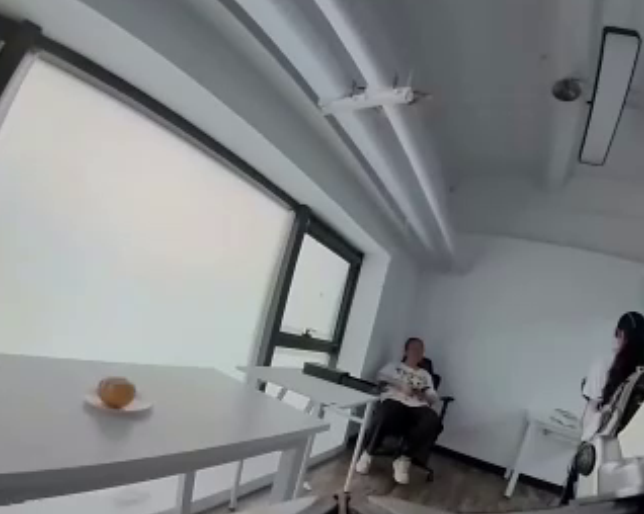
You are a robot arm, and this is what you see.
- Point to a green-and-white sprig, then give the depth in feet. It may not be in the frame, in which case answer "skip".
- skip
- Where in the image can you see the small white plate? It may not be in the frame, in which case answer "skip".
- (140,405)
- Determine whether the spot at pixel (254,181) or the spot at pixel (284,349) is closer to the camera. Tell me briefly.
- Looks like the spot at pixel (254,181).
